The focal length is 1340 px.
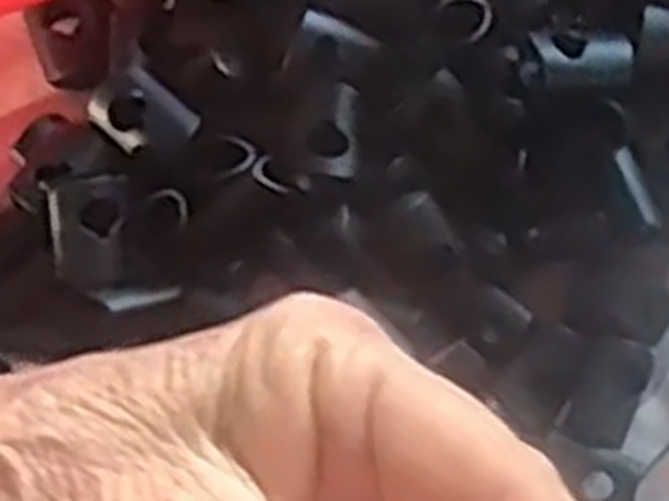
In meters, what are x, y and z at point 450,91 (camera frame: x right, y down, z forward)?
(0.022, -0.031, 0.257)

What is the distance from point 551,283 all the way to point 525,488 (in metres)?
0.085

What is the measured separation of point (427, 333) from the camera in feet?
0.828

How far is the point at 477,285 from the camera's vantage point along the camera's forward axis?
0.254 meters

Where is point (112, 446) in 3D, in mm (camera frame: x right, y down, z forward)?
(-30, 27, 187)

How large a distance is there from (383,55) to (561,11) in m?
0.036

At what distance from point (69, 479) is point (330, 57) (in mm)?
108

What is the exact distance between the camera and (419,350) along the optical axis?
25.1cm

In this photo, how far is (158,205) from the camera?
0.255 m

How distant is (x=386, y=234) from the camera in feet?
0.831

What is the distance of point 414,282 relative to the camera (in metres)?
0.253

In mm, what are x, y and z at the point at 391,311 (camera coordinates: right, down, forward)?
(11, 11, 252)

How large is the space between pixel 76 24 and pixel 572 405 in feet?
0.416

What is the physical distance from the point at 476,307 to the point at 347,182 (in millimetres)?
35

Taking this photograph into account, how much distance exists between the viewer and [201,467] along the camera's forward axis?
0.187 meters

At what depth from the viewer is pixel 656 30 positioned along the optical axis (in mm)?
255

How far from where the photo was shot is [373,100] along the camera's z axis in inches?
10.30

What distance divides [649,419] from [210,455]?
103 millimetres
